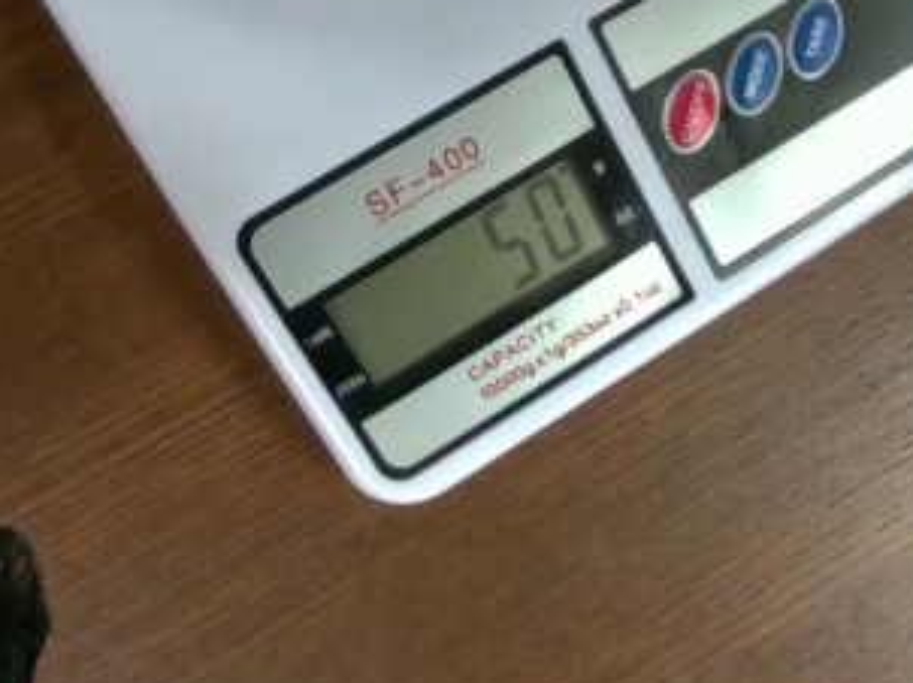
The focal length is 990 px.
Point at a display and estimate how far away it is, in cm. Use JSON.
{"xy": [530, 237], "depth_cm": 18.0}
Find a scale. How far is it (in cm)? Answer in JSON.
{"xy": [515, 113], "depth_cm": 17.6}
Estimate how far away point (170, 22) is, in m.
0.163
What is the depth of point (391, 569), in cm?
19.6
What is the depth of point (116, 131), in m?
0.184
